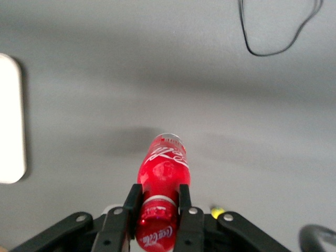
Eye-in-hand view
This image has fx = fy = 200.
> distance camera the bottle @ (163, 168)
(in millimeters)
About 174 millimeters
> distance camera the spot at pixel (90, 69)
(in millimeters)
About 392 millimeters
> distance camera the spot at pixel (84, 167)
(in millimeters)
About 435 millimeters
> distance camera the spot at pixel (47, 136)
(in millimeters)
About 423 millimeters
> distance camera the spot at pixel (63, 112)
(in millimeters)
About 411 millimeters
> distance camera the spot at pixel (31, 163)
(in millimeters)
About 437 millimeters
